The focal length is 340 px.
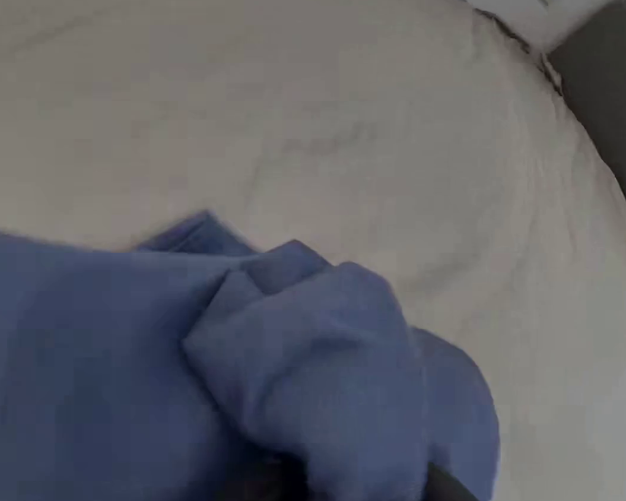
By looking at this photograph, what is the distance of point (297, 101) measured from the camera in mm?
186

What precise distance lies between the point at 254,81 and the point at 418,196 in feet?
0.385

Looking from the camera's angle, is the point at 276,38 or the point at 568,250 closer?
the point at 276,38

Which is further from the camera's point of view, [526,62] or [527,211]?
[526,62]

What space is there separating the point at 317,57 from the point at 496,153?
17.8cm

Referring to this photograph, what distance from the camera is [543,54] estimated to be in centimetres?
100.6

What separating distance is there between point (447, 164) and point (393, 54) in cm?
13.0

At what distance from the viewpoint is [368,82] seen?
0.226 meters

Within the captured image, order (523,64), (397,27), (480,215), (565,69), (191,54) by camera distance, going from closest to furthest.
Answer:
1. (191,54)
2. (480,215)
3. (397,27)
4. (523,64)
5. (565,69)

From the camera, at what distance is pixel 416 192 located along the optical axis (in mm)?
196

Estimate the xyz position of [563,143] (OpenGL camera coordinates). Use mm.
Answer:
(401, 190, -436)

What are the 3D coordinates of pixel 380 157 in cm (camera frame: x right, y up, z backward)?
(3.9, 5.6, -19.5)

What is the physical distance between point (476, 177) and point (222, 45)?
201 mm

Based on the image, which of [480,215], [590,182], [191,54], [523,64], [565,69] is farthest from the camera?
[565,69]

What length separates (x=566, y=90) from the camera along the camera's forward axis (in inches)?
36.73

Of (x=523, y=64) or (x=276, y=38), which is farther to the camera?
(x=523, y=64)

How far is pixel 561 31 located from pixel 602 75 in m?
0.293

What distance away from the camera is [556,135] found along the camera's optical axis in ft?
1.412

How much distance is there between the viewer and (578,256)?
275 mm

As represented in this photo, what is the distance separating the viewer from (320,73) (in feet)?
0.679

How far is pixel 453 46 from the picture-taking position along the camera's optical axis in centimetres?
38.0

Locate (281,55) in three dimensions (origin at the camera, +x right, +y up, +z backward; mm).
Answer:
(-22, 129, -200)

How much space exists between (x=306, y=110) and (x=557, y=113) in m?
0.641
